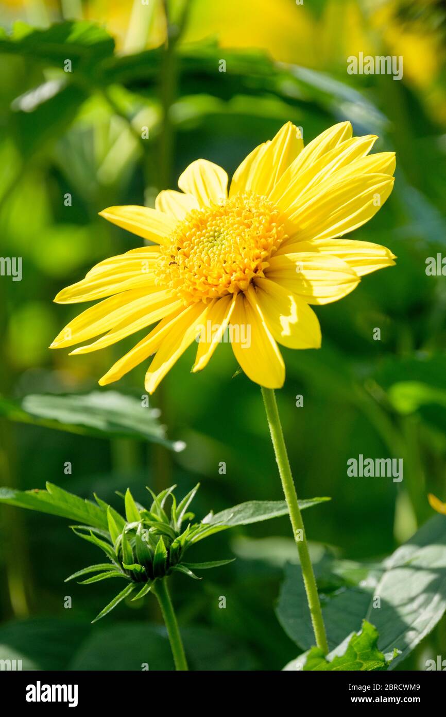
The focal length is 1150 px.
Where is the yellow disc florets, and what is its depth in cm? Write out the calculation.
Location: (220, 247)
Endpoints: (163, 286), (278, 210)
Apparent size = sqrt((278 - 163)^2 + (286 - 210)^2) = 138 px
True size ≈ 3.0 cm
Depth = focal length * true size / apparent size = 1150 * 3.0 / 138 = 25.0 cm
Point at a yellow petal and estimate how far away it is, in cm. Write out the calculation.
Location: (108, 314)
Endpoints: (51, 343), (170, 292)
Apparent size = sqrt((170 - 51)^2 + (343 - 292)^2) = 129 px
True size ≈ 2.8 cm
Depth = focal length * true size / apparent size = 1150 * 2.8 / 129 = 25.0 cm
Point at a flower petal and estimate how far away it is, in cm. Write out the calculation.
Location: (347, 253)
Endpoints: (280, 247), (393, 260)
Apparent size = sqrt((393 - 280)^2 + (260 - 247)^2) = 114 px
True size ≈ 2.2 cm
Depth = focal length * true size / apparent size = 1150 * 2.2 / 114 = 22.2 cm
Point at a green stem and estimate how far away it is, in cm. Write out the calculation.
Location: (294, 518)
Endpoints: (266, 389), (324, 653)
Apparent size = sqrt((324 - 266)^2 + (653 - 389)^2) = 270 px
True size ≈ 5.2 cm
Depth = focal length * true size / apparent size = 1150 * 5.2 / 270 = 22.1 cm
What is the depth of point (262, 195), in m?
0.258
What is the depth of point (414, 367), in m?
0.321
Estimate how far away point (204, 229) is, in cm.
25.6
